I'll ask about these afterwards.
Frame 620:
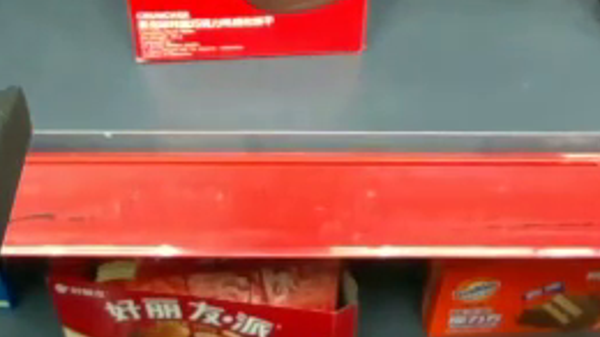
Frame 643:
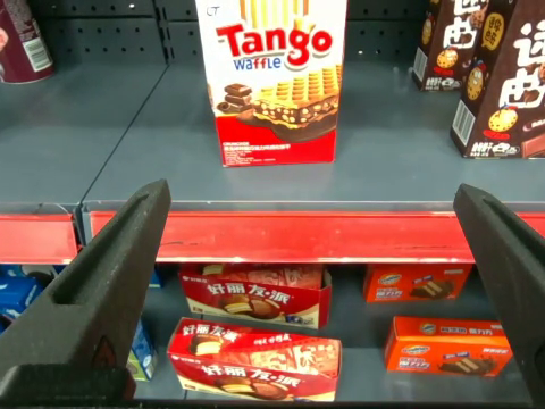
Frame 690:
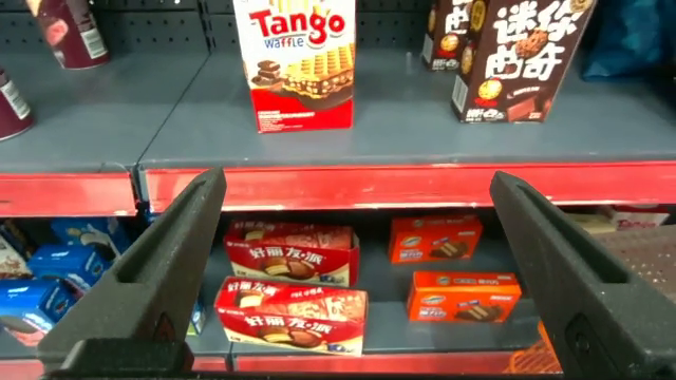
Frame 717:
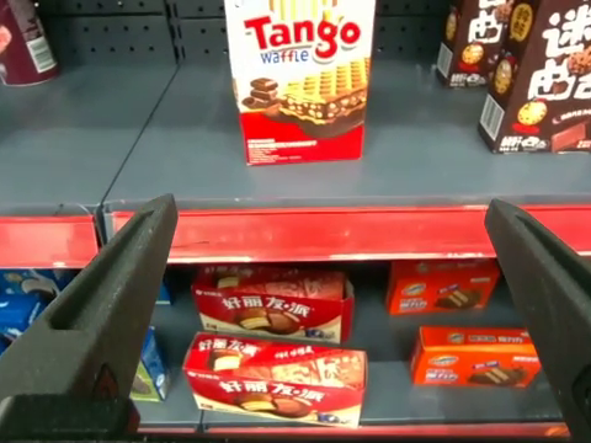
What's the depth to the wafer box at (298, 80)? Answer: 307 millimetres.
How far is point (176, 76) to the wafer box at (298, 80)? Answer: 243 millimetres.
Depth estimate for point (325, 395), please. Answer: 522 millimetres.
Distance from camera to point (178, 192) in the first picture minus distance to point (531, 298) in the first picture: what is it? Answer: -388 millimetres.
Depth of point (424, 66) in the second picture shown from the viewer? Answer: 425 millimetres.
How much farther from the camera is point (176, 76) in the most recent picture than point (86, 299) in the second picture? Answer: 409 millimetres.
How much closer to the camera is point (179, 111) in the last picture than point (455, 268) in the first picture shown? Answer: 228 millimetres.
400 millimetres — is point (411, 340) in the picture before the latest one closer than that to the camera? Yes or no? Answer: No.
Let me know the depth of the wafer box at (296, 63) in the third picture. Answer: 323 millimetres.
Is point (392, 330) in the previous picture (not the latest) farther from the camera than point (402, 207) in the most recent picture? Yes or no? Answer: Yes.
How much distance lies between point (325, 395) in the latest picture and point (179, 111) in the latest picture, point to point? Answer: 390 millimetres.
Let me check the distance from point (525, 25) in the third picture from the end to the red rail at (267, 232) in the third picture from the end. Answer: 243 millimetres.
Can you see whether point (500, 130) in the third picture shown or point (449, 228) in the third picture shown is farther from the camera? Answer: Point (449, 228) in the third picture shown.
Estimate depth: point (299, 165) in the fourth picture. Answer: 354 millimetres.
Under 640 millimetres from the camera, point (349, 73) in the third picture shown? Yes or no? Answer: Yes.
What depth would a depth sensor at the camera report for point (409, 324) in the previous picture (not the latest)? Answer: 640 millimetres.
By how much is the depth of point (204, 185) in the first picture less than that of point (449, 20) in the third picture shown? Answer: 142 millimetres.
